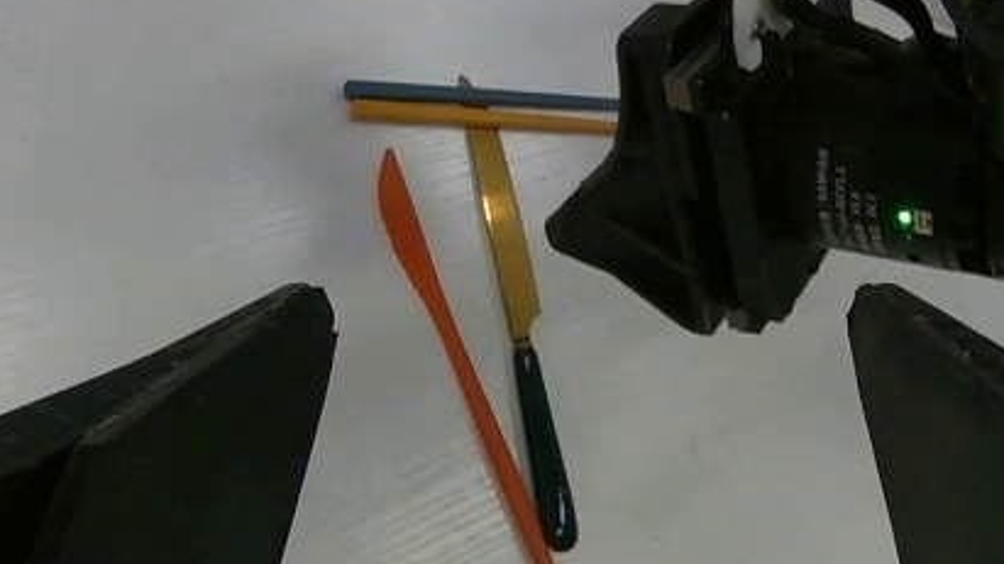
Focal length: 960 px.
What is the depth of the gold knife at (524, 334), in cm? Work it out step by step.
Real size ≈ 17.5 cm
Edges: (486, 127), (564, 550)
Size in the image = sqrt((564 - 486)^2 + (550 - 127)^2) = 430 px
Distance = focal length * real size / size in the image = 960 * 17.5 / 430 = 39.1 cm
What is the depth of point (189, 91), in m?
0.343
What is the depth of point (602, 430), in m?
0.406
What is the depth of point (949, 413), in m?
0.107
